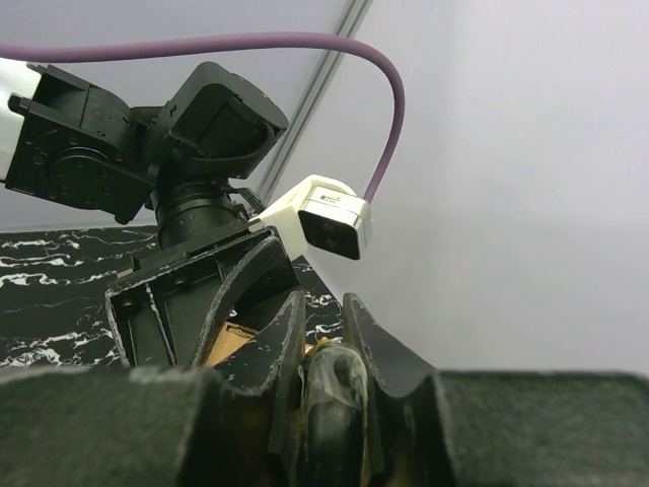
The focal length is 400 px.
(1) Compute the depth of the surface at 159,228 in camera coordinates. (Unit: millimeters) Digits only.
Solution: 277
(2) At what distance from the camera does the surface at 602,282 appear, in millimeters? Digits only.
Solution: 579
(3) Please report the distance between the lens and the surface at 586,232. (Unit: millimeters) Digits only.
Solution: 584
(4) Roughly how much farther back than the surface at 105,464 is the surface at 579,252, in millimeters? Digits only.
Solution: 564
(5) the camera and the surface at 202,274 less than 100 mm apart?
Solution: No.
